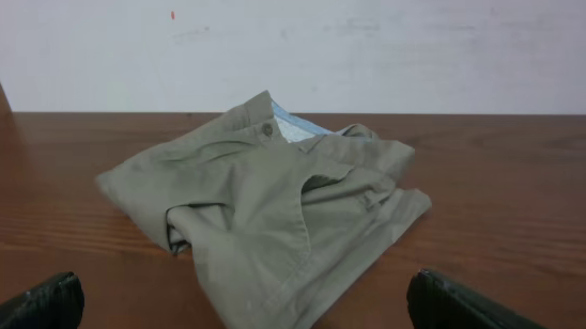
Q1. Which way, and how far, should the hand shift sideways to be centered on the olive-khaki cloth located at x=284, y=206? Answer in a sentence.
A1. Lining my fingers up with the olive-khaki cloth located at x=284, y=206 takes a sideways move of 3.3 cm right.

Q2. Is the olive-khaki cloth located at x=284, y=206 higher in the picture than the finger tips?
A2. Yes.

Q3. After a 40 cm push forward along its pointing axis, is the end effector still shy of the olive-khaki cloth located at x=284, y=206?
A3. no

